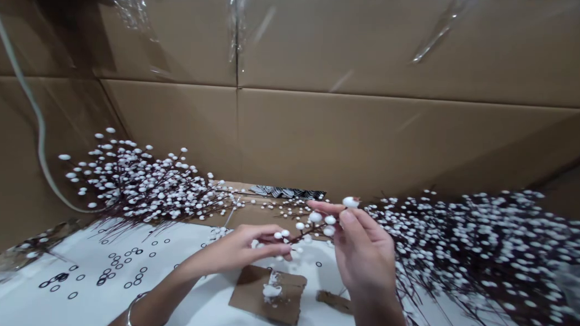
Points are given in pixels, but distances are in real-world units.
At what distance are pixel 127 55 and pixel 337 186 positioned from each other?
2.200 feet

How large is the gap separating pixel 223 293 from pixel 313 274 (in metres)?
0.201

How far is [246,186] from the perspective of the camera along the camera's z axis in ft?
2.244

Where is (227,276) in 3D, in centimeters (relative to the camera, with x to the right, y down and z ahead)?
(-13.4, 32.6, 33.4)

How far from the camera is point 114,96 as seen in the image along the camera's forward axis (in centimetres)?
39.9

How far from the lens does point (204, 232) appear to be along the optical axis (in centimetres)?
43.4

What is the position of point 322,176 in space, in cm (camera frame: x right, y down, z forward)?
(9.4, 5.6, 54.0)

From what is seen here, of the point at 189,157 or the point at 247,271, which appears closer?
the point at 247,271

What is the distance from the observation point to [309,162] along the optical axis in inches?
20.14

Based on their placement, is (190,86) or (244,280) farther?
(190,86)

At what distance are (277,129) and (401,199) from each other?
19.24 inches

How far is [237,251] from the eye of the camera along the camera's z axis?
196mm

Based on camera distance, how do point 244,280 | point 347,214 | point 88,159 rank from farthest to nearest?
point 88,159 → point 244,280 → point 347,214

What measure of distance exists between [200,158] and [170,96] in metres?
0.225

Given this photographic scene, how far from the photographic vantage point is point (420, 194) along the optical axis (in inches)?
23.24

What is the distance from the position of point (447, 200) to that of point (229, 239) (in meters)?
0.652

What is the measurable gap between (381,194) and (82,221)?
859mm

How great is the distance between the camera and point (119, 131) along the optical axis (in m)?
0.441

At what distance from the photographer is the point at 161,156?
513 millimetres

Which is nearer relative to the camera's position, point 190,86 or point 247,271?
point 247,271

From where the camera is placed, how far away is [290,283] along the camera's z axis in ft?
1.103

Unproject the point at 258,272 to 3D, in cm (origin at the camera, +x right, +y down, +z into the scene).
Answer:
(-6.8, 32.2, 35.5)

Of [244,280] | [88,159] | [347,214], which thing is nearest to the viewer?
[347,214]
